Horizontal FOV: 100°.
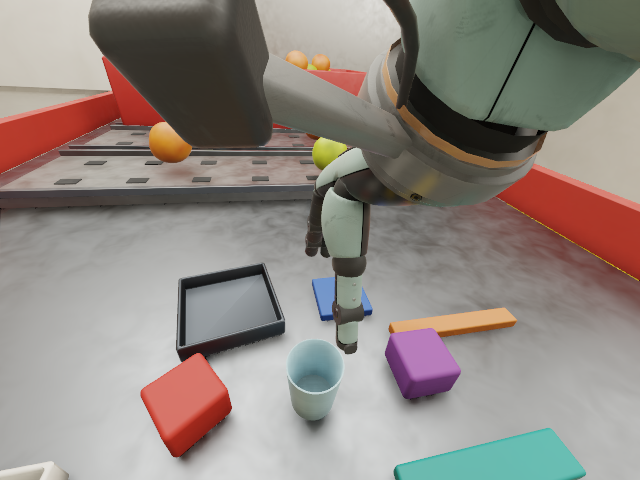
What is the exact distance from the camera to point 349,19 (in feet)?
8.08

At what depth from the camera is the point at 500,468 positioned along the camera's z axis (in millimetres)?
279

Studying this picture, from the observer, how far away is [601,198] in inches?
25.42

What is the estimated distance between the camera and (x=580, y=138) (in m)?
2.73

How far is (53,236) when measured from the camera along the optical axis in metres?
0.59

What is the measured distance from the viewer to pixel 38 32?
205.4cm

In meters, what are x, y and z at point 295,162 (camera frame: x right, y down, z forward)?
(-0.092, -0.291, 1.008)

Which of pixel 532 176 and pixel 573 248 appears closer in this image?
pixel 573 248

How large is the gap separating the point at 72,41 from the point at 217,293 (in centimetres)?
293.1

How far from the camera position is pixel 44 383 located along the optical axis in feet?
1.11

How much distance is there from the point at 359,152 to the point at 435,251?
22.87 inches

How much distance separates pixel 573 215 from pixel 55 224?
50.85 inches

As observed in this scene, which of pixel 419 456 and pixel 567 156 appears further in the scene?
pixel 567 156

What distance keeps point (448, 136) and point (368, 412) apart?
35.2 centimetres

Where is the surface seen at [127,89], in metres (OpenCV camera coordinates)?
(-0.837, -0.654, 1.168)

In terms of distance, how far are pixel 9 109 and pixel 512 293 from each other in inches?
147.13

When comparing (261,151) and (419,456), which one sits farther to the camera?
(261,151)

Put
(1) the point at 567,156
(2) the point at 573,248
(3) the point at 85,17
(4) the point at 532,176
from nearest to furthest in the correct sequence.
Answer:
(2) the point at 573,248
(4) the point at 532,176
(3) the point at 85,17
(1) the point at 567,156

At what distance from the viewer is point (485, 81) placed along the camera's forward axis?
6.3 cm

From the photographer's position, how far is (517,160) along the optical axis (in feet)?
0.26

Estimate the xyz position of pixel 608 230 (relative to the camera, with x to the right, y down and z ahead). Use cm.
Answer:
(68.3, -2.3, 63.6)

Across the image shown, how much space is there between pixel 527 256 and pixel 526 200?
0.29 m

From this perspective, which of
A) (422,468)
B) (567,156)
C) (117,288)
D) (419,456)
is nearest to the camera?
(422,468)
